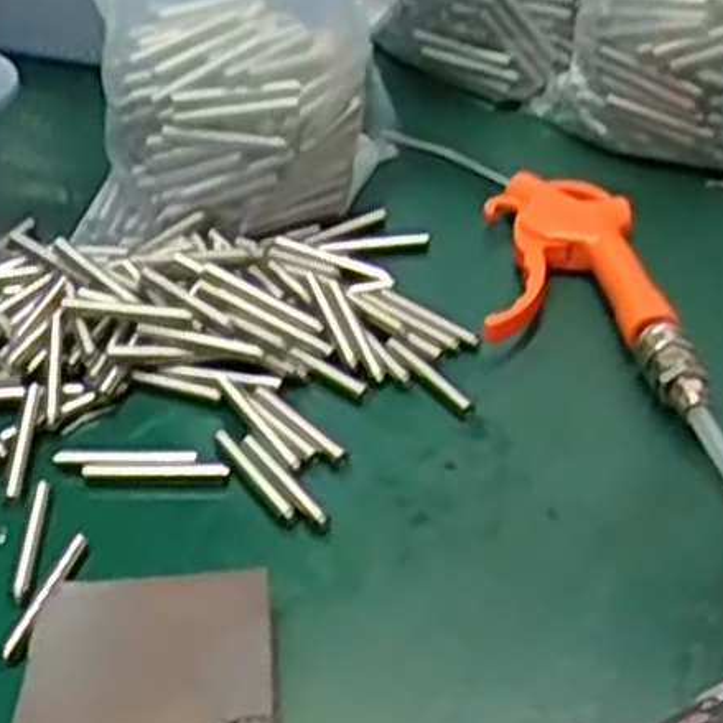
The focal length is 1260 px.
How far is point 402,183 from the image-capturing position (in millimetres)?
708

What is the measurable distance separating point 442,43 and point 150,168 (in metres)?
0.219

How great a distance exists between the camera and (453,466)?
507 millimetres

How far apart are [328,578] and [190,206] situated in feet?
0.752

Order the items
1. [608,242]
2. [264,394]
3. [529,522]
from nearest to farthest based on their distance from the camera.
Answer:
1. [529,522]
2. [264,394]
3. [608,242]

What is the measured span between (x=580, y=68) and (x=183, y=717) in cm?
45.4

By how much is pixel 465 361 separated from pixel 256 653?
0.201m

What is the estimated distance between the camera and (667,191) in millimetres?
679

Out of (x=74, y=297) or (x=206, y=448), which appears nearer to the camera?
(x=206, y=448)

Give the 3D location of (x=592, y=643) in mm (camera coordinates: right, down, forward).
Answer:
(80, 98, 431)

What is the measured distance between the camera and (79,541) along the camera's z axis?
465 mm

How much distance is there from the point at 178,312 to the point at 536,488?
0.178 metres

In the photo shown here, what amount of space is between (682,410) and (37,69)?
513 mm

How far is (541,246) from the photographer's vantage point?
0.606 meters

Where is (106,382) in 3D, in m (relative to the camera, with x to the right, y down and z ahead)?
(-0.110, 0.010, 0.545)

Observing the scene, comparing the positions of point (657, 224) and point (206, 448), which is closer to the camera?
point (206, 448)

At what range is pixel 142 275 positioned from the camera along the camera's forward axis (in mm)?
587

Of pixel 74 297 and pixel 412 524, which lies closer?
pixel 412 524

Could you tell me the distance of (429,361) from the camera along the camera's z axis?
1.830ft

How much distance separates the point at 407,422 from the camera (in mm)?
534

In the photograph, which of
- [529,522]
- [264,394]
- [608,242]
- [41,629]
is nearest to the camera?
[41,629]

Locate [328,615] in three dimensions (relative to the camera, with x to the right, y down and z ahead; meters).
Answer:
(-0.012, 0.092, 0.449)

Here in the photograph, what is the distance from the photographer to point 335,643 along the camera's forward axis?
0.437 m
